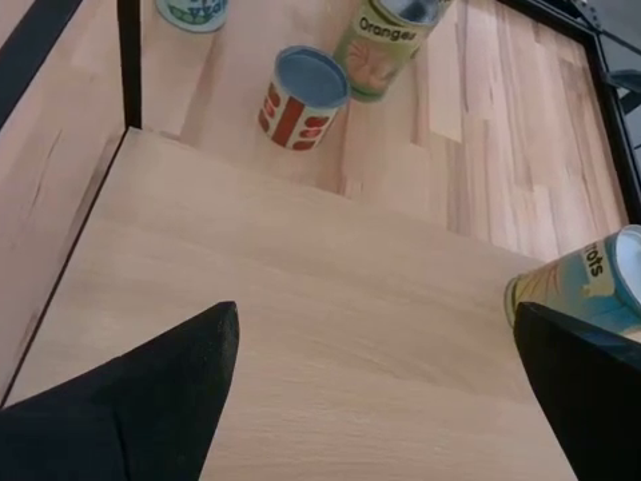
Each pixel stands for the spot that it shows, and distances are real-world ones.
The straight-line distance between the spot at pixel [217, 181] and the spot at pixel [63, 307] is 0.12 m.
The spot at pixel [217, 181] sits 0.29 m from the camera.
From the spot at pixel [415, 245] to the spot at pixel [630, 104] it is 0.56 m.
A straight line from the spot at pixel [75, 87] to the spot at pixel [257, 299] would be 0.22 m long.
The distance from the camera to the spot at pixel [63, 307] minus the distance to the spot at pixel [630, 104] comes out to -0.42 m.
